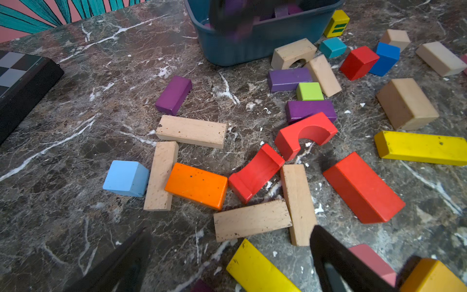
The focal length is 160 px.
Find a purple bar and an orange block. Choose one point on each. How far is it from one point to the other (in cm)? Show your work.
Purple bar: pixel (169, 101), depth ≈ 23.3 cm
Orange block: pixel (193, 184), depth ≈ 16.5 cm
Gap in the image plane ≈ 10.5 cm
Depth gap = 23.3 - 16.5 = 6.8 cm
Total distance = √(gap in the image plane² + depth gap²) = √(10.5² + 6.8²) = 12.5 cm
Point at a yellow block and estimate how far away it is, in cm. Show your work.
Location: (398, 145)
Edge pixels: (419, 161), (422, 134)
Size in the image = √((422 - 419)² + (161 - 134)²) = 27 px
Real size ≈ 3.2 cm
Distance from the camera = focal length × real size / size in the image = 160 × 3.2 / 27 = 19.0 cm
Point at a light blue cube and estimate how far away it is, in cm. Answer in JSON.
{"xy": [127, 178], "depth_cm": 16.8}
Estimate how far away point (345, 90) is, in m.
0.251
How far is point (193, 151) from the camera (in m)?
0.213
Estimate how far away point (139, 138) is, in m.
0.224
